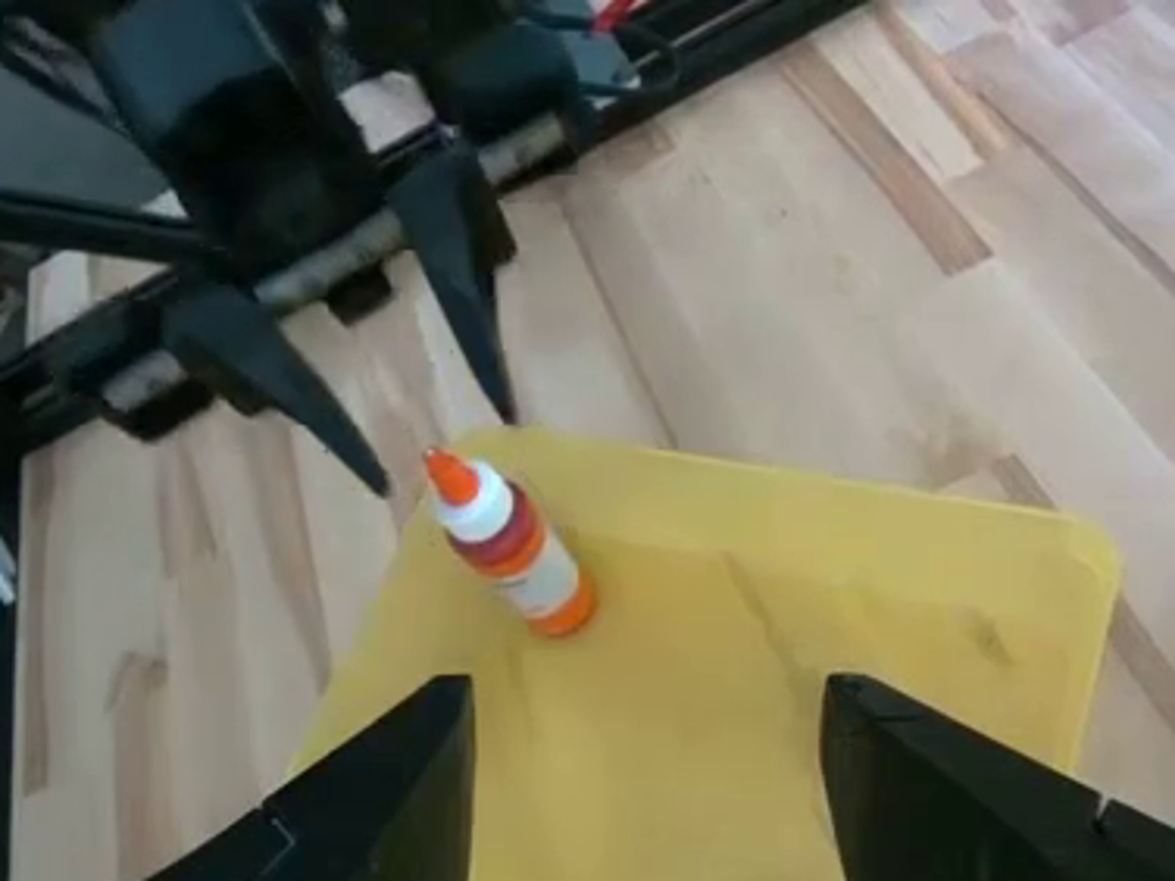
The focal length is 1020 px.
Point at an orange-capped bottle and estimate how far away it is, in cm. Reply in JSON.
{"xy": [504, 542], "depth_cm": 36.9}
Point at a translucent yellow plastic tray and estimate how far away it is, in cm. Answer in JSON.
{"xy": [782, 576], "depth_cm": 41.5}
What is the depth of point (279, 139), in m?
0.302
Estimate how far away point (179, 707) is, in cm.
49.7
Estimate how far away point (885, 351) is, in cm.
44.9
